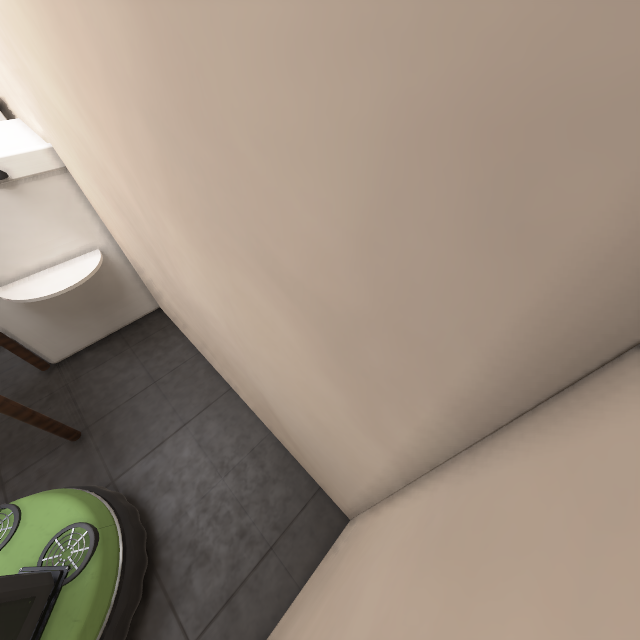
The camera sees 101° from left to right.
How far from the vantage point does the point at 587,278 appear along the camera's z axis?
0.327 ft

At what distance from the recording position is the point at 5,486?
102.1 centimetres

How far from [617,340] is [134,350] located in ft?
5.707

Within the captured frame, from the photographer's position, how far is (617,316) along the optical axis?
0.100 meters

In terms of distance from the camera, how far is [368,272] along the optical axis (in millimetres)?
180

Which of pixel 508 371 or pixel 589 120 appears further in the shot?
pixel 508 371

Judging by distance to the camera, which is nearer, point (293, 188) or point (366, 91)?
point (366, 91)

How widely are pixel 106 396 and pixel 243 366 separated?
0.993 meters

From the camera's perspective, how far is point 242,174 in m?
0.219

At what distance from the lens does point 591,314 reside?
0.105 m

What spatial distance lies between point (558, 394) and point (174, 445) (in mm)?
1330

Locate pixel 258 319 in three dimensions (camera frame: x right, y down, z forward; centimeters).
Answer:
(-9.4, -0.1, 40.5)

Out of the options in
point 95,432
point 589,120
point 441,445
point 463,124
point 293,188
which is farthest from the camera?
point 95,432

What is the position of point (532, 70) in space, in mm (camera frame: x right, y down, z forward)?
(65, -77, 81)

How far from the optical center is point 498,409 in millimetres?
167

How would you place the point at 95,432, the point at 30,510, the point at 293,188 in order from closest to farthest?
the point at 293,188
the point at 30,510
the point at 95,432

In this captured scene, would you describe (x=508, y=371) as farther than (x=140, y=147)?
No

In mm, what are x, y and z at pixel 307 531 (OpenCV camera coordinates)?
(-45, 756, 942)

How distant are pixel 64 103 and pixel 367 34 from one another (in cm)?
69.7

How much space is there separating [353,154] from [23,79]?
1.019 metres

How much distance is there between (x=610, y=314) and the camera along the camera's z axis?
3.97 inches

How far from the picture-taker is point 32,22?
0.369 metres

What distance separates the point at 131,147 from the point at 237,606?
122.5 cm
